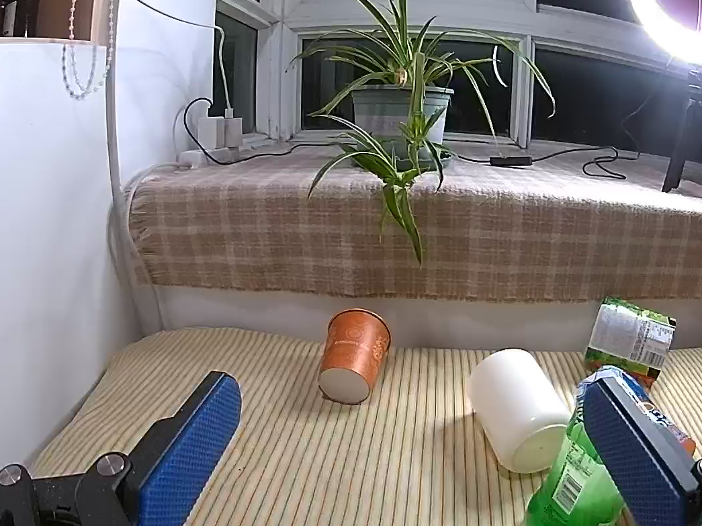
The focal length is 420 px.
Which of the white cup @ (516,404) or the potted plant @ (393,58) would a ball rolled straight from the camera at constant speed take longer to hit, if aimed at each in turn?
The potted plant.
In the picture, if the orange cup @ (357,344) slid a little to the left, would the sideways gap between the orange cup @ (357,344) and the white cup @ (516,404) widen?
Yes.
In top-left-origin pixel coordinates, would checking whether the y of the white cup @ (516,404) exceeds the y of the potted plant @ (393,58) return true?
Yes.
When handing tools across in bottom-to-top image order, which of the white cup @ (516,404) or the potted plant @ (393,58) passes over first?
The white cup.
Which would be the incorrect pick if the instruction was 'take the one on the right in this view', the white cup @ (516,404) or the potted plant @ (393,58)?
The potted plant.
